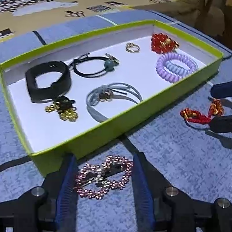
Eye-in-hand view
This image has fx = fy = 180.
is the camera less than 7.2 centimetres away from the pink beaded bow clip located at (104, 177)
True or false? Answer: false
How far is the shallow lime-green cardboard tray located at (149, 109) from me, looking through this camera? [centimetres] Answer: about 15.5 centimetres
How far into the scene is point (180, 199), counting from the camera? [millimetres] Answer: about 72 millimetres
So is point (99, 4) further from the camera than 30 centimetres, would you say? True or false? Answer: true
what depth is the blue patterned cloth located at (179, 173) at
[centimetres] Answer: about 13.4 centimetres
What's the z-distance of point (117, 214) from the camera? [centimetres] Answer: about 11.2 centimetres
